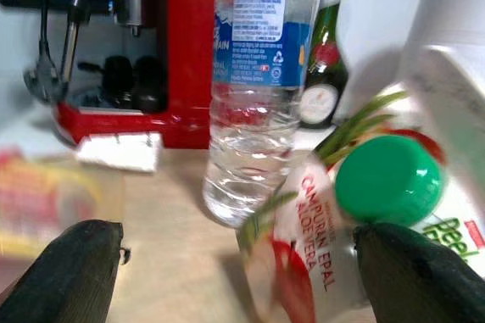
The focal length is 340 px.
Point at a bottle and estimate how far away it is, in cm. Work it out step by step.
Pixel: (327, 72)
Endpoints: (317, 128), (336, 24)
Span in the image = √((336 − 317)² + (128 − 24)²) = 106 px
Real span ≈ 15.2 cm
Distance = focal length × real span / span in the image = 340 × 15.2 / 106 = 48.8 cm
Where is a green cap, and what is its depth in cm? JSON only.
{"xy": [389, 181], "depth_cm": 10.1}
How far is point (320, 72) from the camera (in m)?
0.50
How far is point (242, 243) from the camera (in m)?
0.17
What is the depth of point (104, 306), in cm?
8.8
